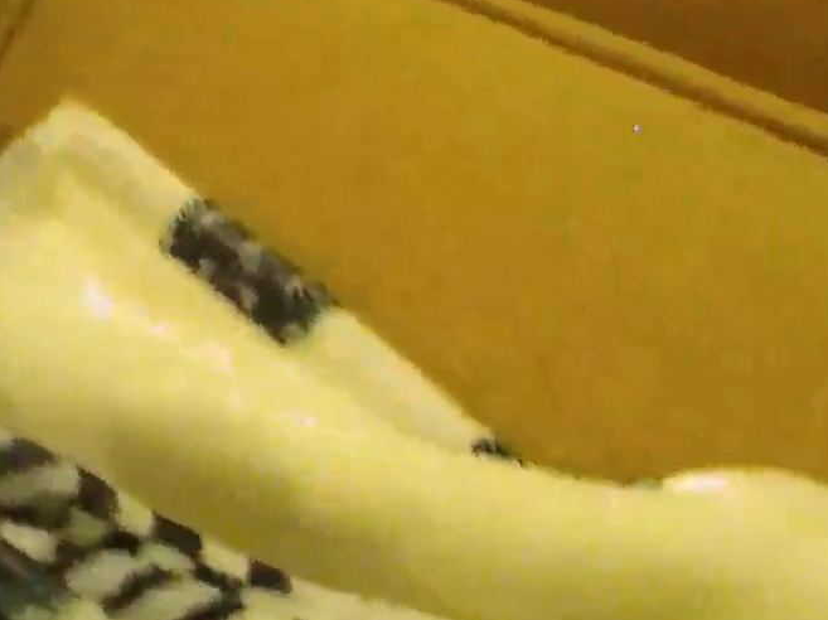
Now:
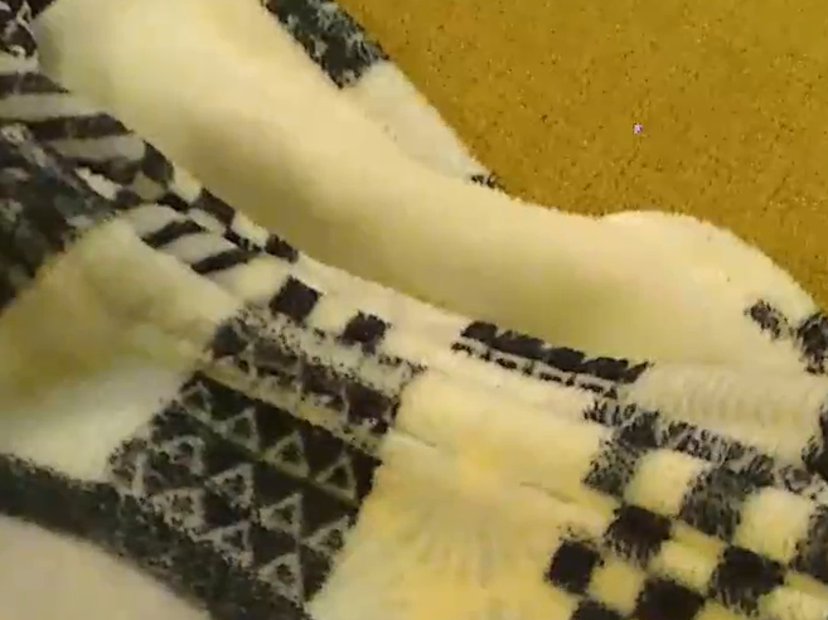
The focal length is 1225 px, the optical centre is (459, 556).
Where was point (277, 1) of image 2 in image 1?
[184, 245]
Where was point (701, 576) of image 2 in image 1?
out of view
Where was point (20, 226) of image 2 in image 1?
out of view
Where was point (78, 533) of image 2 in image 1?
out of view
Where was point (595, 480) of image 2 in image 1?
out of view
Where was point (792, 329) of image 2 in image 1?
out of view
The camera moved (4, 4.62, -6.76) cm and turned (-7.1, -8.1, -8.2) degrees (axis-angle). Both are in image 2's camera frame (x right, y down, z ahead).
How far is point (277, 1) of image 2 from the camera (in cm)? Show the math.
Same point in image 1: (184, 245)
Lens distortion: too large to triangulate
Depth by eye ≈ 33.3 cm
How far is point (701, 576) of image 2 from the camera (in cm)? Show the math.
Same point in image 1: out of view, so can't triangulate
Depth by eye ≈ 20.1 cm
